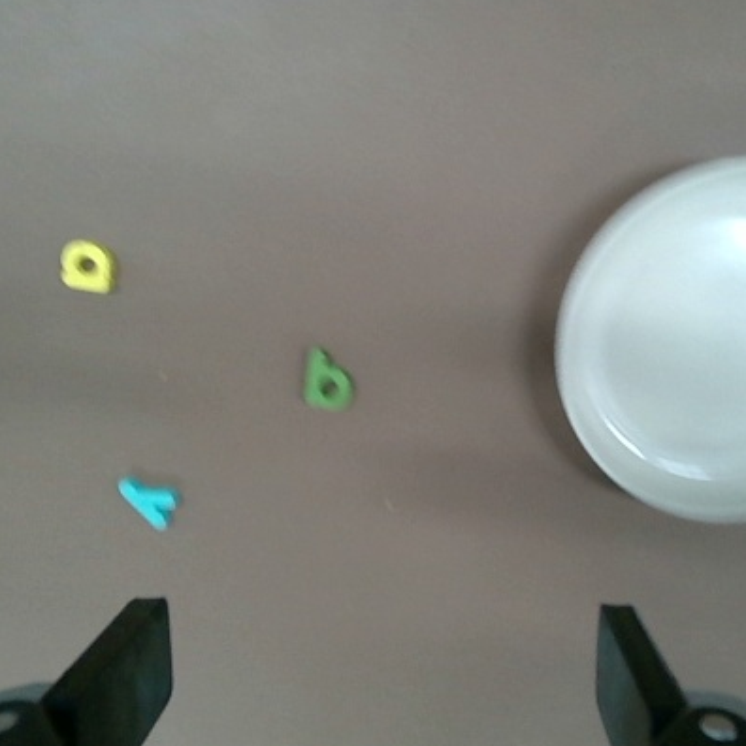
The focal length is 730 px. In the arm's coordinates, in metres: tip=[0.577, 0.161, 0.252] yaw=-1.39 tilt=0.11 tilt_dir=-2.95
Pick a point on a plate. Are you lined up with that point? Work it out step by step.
Plate: pixel (741, 341)
Where the gripper would land: (413, 359)
Offset right in the image ~ 0.185 m
Offset up in the image ~ 0.009 m
Image right, in the arm's axes = (cos(yaw), sin(yaw)) = (cos(-1.39), sin(-1.39)) = (0.180, -0.984)
Image up, in the arm's axes = (-sin(yaw), cos(yaw)) = (0.984, 0.180)
Move = offset right * image right + offset up * image up = 0.185 * (0.180, -0.984) + 0.009 * (0.984, 0.180) = (0.042, -0.180) m
Goal = tip + move = (0.577, 0.161) + (0.042, -0.180) = (0.619, -0.019) m
Distance to move = sqrt(0.042**2 + (-0.180)**2) = 0.185 m
Lined up (within 0.02 m)? 0.185 >= 0.02, so no
